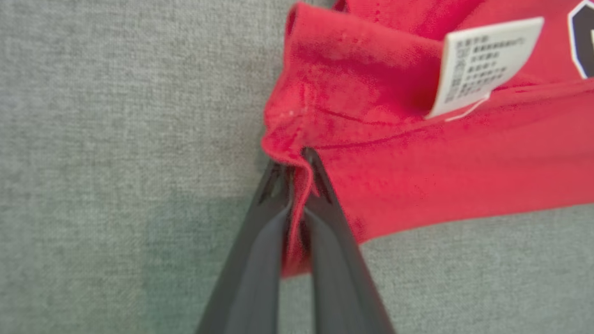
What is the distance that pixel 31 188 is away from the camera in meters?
0.08

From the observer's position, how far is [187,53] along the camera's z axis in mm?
89

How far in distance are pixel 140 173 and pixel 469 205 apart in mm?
115

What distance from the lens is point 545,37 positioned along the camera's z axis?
0.13 m

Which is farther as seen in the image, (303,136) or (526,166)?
(526,166)

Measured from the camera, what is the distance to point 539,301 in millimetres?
132

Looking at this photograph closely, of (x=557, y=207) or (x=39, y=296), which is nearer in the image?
(x=39, y=296)

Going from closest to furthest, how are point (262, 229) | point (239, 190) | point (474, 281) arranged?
point (262, 229)
point (239, 190)
point (474, 281)

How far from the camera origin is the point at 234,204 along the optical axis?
0.312ft

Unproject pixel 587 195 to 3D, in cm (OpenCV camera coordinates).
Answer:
(12.9, 1.3, 14.1)

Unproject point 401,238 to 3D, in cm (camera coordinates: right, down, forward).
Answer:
(3.7, 2.5, 11.4)

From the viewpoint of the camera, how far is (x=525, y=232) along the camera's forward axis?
0.421ft

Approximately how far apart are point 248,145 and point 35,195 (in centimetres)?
5.9

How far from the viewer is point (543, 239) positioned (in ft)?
0.43

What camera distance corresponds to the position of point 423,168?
0.11 meters

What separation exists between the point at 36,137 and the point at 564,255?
0.20 meters

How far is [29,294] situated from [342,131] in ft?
0.33

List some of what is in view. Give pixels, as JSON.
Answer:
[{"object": "white care label", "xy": [484, 65]}]
